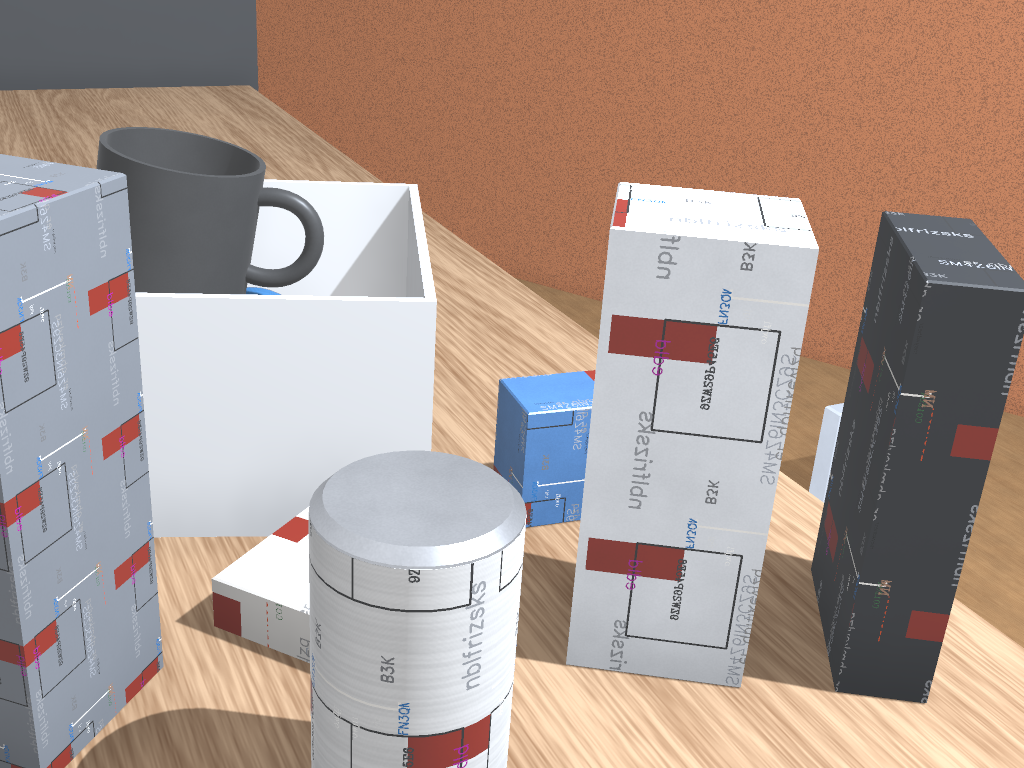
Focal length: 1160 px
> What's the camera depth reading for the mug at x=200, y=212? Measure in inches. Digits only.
22.6
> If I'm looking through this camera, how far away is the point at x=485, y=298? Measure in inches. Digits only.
34.1
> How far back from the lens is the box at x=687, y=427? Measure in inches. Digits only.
16.7
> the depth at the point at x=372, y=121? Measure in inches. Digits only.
142.1
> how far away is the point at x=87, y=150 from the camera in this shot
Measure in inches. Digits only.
47.0
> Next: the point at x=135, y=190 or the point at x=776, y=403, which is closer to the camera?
point at x=776, y=403
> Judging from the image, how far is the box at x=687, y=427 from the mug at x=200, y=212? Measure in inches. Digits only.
11.1
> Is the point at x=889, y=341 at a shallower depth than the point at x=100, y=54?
yes
